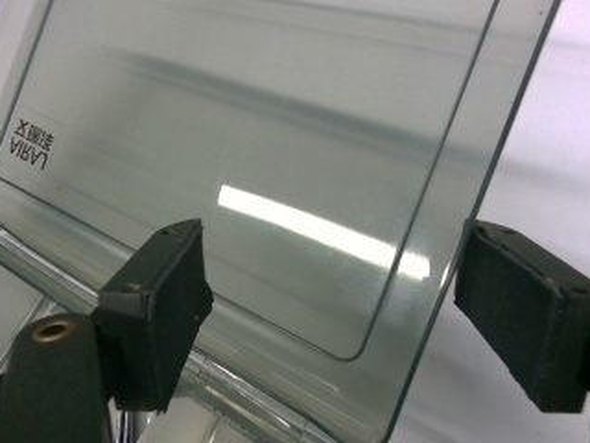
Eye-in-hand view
Q1. Pixel column 236, row 231 closer than 310 mm to the lens?
A1. Yes.

Q2. Check if pixel column 271, row 412 is closer to camera than pixel column 159, row 192.
A2. Yes.

Q3. I'd like to know how much farther pixel column 233, row 141 is than pixel column 406, row 246 from where the camera is.
A3. 40 mm more distance.

Q4. Which of the two, pixel column 587, row 325 or pixel column 369, row 185, is further from the camera?
A4. Pixel column 369, row 185 is farther.

